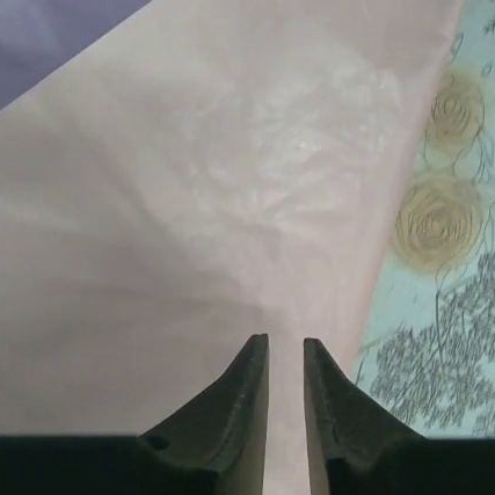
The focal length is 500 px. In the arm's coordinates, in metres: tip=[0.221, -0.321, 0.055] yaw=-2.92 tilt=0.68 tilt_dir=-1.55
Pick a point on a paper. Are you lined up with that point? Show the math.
Paper: at (151, 219)
Where the gripper would land if it went straight down: (270, 305)
Offset right in the picture ≈ -0.044 m
Offset up in the picture ≈ 0.034 m
Picture right, in the arm's axes = (cos(yaw), sin(yaw)) = (cos(-2.92), sin(-2.92)) = (-0.976, -0.220)
Picture up, in the arm's axes = (-sin(yaw), cos(yaw)) = (0.220, -0.976)
Move = offset right * picture right + offset up * picture up = -0.044 * (-0.976, -0.220) + 0.034 * (0.220, -0.976) = (0.050, -0.024) m
Goal = tip + move = (0.221, -0.321) + (0.050, -0.024) = (0.271, -0.345) m
Length of the move = sqrt(0.050^2 + (-0.024)^2) = 0.055 m
Lined up (within 0.02 m)? 0.055 >= 0.02, so no
